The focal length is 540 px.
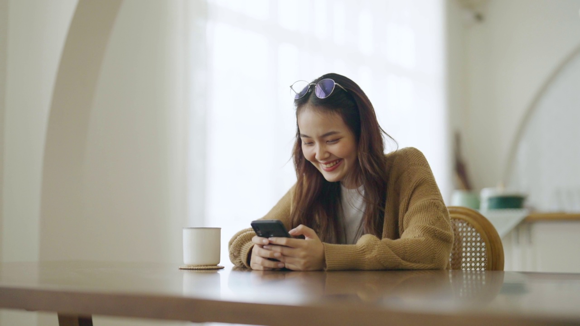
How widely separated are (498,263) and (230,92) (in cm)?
184

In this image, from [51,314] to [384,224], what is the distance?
1.43m

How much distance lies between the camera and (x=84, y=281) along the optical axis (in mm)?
775

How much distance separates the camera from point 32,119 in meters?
2.20

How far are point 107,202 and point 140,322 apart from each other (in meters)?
0.62

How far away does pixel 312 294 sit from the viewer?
0.63 m

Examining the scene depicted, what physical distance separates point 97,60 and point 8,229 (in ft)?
2.60

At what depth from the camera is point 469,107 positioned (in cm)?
574

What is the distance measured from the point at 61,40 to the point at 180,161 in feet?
2.61

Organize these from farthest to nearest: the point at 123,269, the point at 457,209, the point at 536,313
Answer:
the point at 457,209 > the point at 123,269 > the point at 536,313

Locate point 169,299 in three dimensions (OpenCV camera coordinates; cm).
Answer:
(-13, 15, 60)

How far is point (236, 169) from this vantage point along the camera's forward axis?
2.92 meters

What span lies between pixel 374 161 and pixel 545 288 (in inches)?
32.5

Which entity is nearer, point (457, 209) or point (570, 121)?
point (457, 209)

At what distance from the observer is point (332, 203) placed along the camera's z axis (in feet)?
5.46

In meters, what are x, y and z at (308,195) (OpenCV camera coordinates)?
(0.06, 0.10, 1.61)

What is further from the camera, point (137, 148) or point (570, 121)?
point (570, 121)

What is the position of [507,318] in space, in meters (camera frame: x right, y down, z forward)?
(0.18, 0.13, 0.45)

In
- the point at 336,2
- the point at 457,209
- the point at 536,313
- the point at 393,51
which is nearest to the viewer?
the point at 536,313

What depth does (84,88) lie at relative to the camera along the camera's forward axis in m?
2.30

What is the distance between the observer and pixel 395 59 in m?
4.58

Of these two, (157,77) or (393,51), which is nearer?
(157,77)

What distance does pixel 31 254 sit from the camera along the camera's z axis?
2125 millimetres
